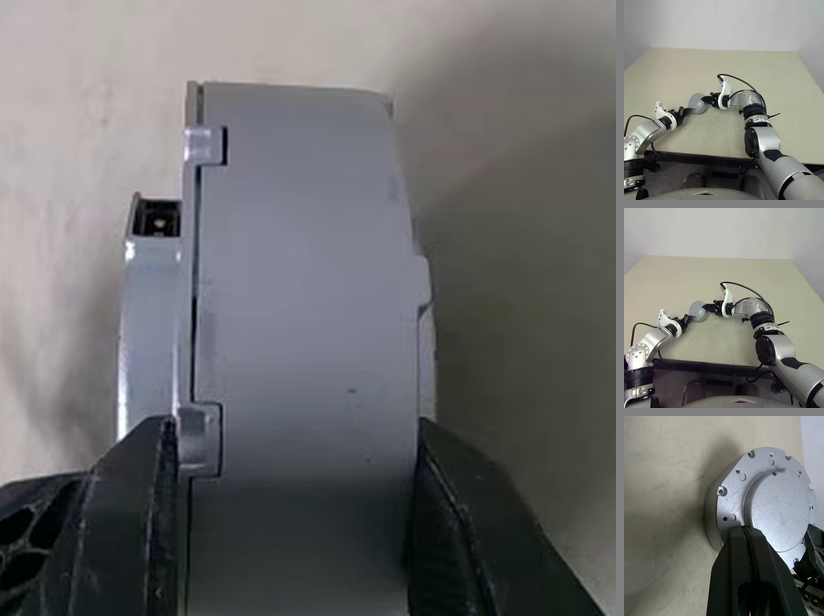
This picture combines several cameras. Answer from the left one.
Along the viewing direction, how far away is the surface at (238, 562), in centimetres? About 9.3 cm.
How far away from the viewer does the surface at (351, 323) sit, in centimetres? 9.3 cm, roughly.
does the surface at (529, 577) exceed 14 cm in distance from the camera no
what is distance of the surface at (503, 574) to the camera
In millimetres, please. 75 mm or so.
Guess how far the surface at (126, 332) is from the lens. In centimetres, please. Its depth is about 10.5 cm.
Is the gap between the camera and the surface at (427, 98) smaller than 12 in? yes
